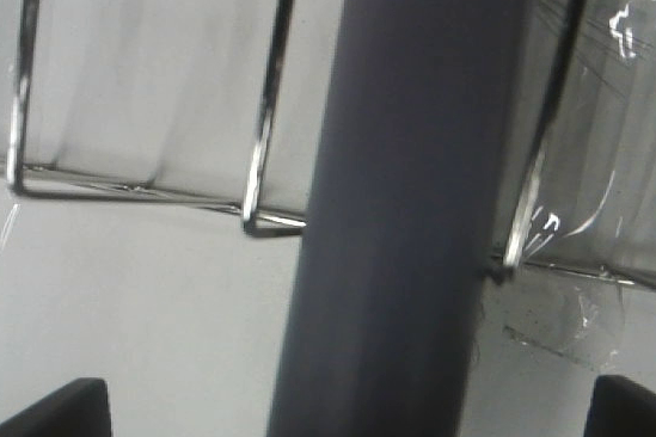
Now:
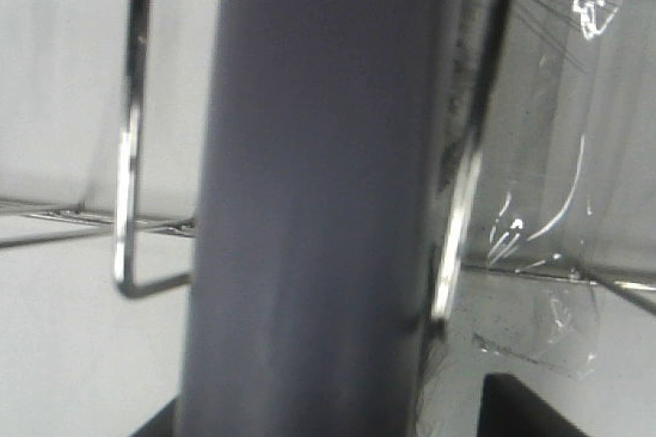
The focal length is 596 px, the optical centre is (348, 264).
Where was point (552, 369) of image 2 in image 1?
[577, 362]
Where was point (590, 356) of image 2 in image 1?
[613, 352]
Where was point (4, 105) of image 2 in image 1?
[89, 89]
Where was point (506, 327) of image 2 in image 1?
[535, 321]
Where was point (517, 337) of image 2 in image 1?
[546, 330]
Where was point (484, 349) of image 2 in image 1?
[513, 340]
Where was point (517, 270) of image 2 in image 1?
[552, 265]
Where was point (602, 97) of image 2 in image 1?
[638, 113]
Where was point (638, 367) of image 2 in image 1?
out of view
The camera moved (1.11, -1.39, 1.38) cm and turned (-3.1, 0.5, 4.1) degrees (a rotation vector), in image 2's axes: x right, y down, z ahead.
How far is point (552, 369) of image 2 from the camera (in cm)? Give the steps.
In image 1: (577, 362)
Lens distortion: small
With the camera's turn undone = (577, 362) rotated by (3.1, -0.5, -4.1) degrees = (575, 313)
Disparity in y = 313 - 369 = -56 px
Pixels from centre = 313 - 264 = 49 px
Depth = (focal length × move down - pixels from centre × move ahead) / disparity = (596 × (-1.39) - 49 × 1.38) / (-56) = (-828.44 - 67.62) / (-56) = -896.06 / (-56) = 16.0 cm
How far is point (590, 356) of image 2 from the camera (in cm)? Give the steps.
In image 1: (613, 352)
Lens distortion: small
With the camera's turn undone = (613, 352) rotated by (3.1, -0.5, -4.1) degrees = (610, 300)
Disparity in y = 300 - 356 = -56 px
Pixels from centre = 300 - 264 = 36 px
Depth = (focal length × move down - pixels from centre × move ahead) / disparity = (596 × (-1.39) - 36 × 1.38) / (-56) = (-828.44 - 49.68) / (-56) = -878.12 / (-56) = 15.7 cm
